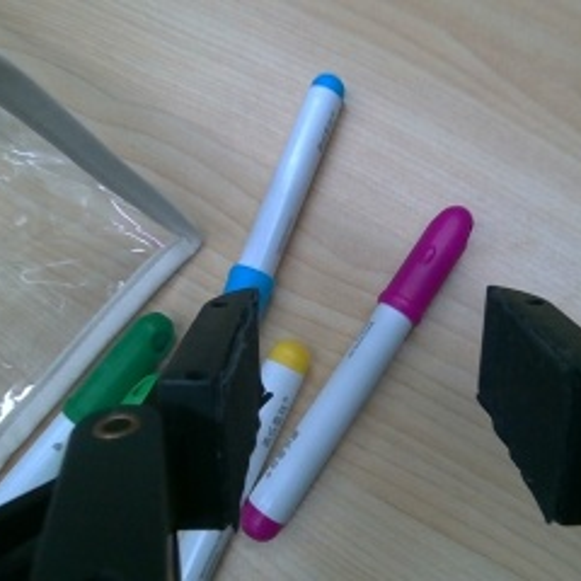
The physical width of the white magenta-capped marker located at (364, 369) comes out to 13 millimetres.
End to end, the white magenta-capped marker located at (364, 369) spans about 137 millimetres.
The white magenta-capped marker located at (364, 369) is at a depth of 183 millimetres.
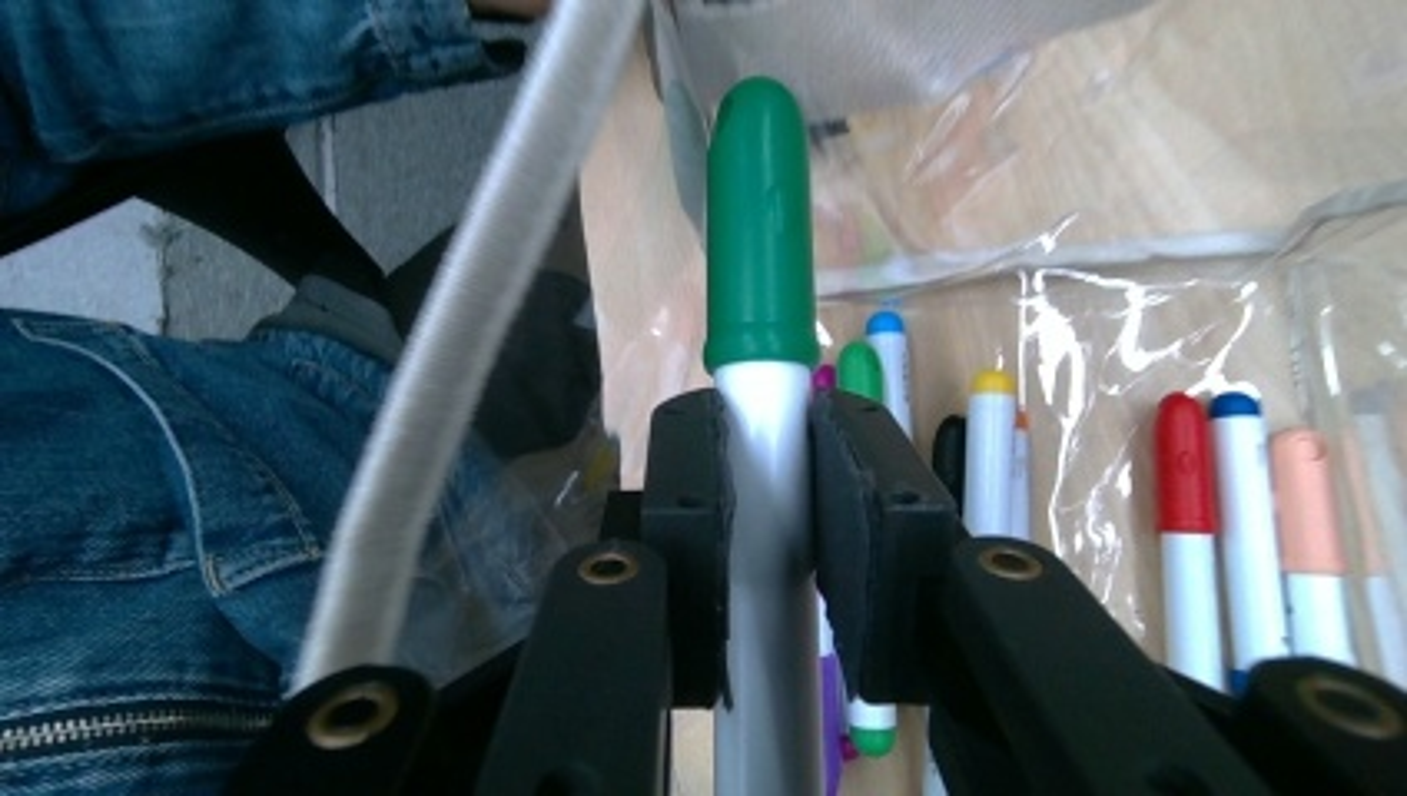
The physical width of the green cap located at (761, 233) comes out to 16 millimetres.
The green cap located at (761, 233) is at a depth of 111 millimetres.
